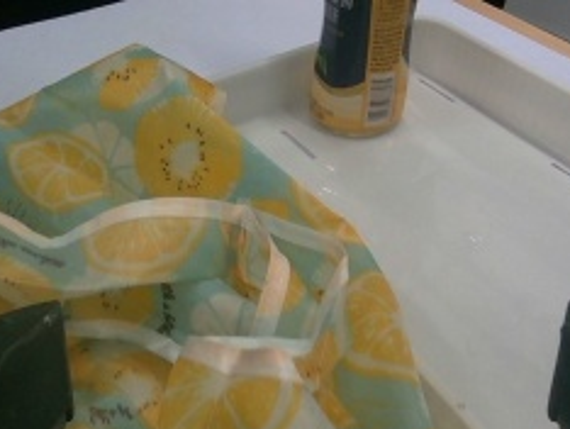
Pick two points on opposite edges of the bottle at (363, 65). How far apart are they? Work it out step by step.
True size ≈ 5.2 cm
Opposite edges: (315, 61), (405, 70)
Size in pixels = √((405 - 315)² + (70 - 61)²) = 90 px
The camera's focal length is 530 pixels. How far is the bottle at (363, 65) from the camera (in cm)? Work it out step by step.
Distance from the camera = focal length × true size / size in pixels = 530 × 5.2 / 90 = 30.6 cm
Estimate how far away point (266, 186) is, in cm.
20.6
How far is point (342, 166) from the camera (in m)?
0.32
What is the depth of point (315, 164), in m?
0.32
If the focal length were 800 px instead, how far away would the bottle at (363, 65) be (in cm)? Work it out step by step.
Distance from the camera = focal length × true size / size in pixels = 800 × 5.2 / 90 = 46.2 cm
